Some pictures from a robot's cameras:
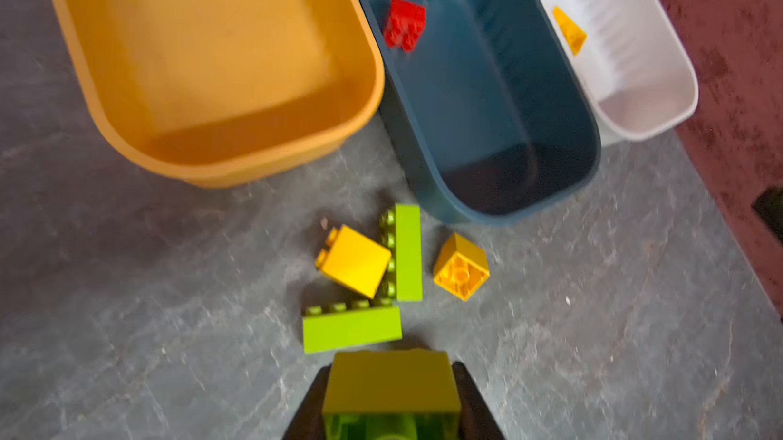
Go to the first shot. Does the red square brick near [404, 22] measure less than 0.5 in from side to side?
No.
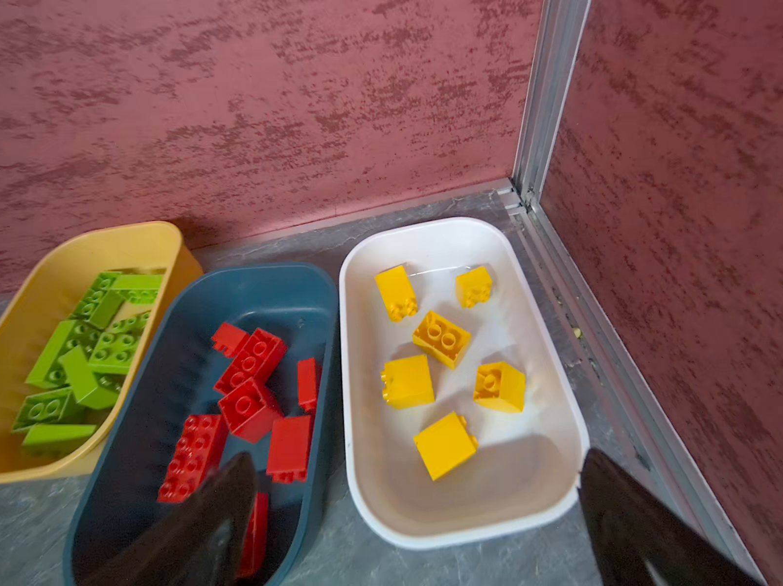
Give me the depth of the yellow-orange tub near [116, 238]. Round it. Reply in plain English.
The z-distance from the camera to the yellow-orange tub near [116, 238] is 15 in.
